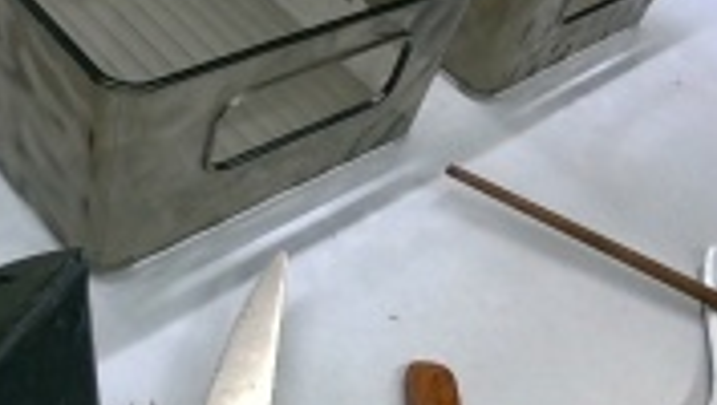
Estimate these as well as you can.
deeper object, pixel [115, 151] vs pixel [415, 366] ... Pixel [415, 366]
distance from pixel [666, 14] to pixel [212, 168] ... 12.9 inches
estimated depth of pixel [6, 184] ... 11.0 inches
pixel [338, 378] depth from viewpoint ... 10.5 inches
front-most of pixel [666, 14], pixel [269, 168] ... Pixel [269, 168]
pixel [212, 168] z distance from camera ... 10.4 inches
